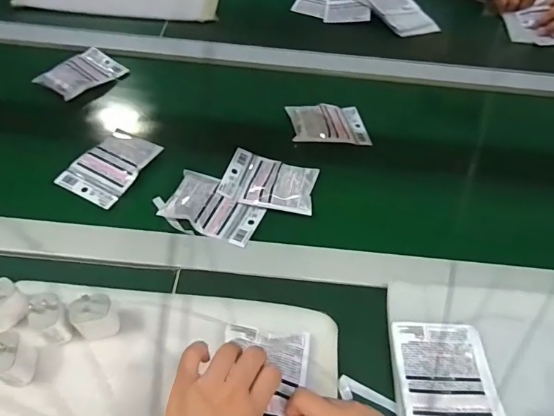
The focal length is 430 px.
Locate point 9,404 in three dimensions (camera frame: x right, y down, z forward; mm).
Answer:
(-270, 198, 434)

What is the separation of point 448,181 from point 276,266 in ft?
1.307

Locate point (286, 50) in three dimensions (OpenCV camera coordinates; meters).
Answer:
(0.019, -0.319, 0.873)

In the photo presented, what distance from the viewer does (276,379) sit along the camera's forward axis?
390mm

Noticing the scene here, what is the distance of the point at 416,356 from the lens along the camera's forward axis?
18.91 inches

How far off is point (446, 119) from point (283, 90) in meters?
0.313

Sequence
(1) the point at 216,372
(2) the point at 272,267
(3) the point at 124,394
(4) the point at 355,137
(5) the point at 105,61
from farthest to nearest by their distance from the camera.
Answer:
(5) the point at 105,61 → (4) the point at 355,137 → (2) the point at 272,267 → (3) the point at 124,394 → (1) the point at 216,372

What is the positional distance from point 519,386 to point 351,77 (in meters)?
0.595

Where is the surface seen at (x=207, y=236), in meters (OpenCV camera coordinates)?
(-0.093, 0.038, 0.576)

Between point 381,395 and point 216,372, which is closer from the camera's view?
point 216,372

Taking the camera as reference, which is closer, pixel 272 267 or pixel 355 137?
pixel 272 267

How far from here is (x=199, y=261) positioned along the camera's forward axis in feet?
1.824

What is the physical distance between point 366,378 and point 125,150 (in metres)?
0.453

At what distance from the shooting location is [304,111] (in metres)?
0.721

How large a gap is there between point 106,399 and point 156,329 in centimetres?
8.4

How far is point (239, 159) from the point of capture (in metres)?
0.657

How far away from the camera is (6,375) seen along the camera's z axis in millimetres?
418

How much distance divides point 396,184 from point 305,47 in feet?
1.121

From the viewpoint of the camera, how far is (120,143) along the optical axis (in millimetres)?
642

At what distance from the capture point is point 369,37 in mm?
914

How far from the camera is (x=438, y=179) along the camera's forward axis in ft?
2.589

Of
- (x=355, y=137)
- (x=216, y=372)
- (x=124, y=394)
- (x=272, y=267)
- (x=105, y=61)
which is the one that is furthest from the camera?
(x=105, y=61)

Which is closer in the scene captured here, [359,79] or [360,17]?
[359,79]
